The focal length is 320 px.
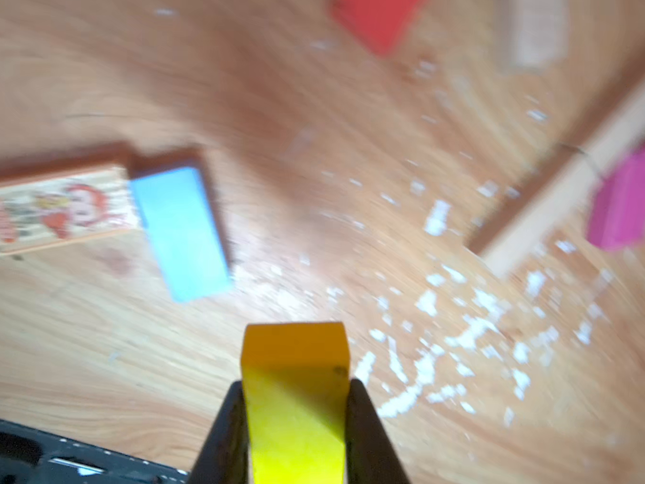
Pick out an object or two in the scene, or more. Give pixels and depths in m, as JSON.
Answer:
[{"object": "printed block", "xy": [55, 209], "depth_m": 0.125}, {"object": "light blue block", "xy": [181, 231], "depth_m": 0.142}, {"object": "yellow block", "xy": [295, 433], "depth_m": 0.094}]

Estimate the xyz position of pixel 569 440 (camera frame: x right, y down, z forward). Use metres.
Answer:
(0.236, 0.178, 0.342)

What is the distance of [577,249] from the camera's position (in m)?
0.234

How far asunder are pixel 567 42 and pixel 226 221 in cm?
19.7

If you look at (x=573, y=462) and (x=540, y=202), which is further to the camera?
(x=573, y=462)

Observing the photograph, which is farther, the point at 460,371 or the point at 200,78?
the point at 460,371

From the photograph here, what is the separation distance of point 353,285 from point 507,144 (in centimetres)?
11.5

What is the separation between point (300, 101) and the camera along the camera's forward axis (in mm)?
146

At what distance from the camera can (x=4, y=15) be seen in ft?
0.346

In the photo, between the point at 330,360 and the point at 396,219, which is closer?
the point at 330,360

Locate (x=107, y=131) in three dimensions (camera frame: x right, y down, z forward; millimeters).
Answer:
(-95, -45, 131)

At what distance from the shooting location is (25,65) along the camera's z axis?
0.372 feet

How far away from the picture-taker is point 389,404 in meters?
0.252

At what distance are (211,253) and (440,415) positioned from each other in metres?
0.227

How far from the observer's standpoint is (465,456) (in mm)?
308

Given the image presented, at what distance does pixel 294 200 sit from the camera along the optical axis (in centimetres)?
16.6

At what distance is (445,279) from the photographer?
8.47 inches

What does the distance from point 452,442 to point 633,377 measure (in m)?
0.179
